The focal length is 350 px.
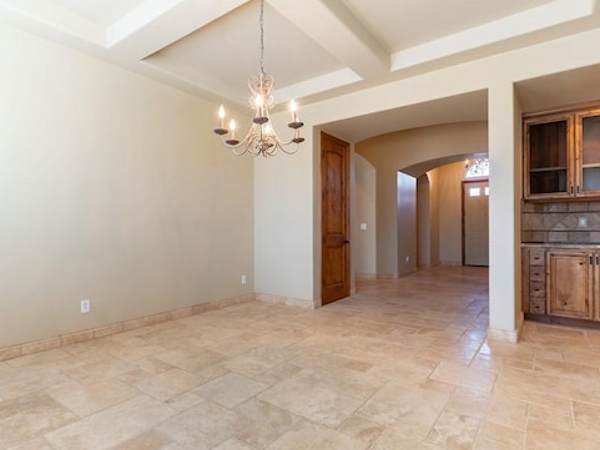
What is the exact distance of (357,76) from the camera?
4180 mm

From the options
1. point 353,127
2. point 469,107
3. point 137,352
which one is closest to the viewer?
point 137,352

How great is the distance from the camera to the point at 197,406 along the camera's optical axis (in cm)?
219

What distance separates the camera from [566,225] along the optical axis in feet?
15.6

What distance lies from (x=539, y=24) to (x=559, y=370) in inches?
114

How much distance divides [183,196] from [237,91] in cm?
161

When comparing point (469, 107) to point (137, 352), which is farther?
point (469, 107)

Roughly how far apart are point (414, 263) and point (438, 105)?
553 centimetres

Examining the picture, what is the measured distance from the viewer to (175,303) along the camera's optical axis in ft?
14.2

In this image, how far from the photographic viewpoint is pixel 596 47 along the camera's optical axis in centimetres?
326

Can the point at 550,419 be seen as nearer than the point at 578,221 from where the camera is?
Yes

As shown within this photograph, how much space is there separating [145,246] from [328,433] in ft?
9.74

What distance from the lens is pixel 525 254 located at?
4.42m

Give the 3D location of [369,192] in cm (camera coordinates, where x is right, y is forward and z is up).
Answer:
(150, 786, 70)

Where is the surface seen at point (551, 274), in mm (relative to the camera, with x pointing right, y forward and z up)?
(2896, 4279, -583)

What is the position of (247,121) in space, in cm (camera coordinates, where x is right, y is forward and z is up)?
(-81, 535, 156)

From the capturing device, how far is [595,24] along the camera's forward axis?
10.4 ft

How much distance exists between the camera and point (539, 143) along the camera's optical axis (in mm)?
4586

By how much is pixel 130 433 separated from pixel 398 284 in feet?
19.3

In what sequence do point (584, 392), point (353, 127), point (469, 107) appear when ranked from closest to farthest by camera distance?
1. point (584, 392)
2. point (469, 107)
3. point (353, 127)

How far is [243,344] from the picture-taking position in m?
3.41

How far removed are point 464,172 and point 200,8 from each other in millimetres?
9548

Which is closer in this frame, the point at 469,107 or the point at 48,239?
the point at 48,239
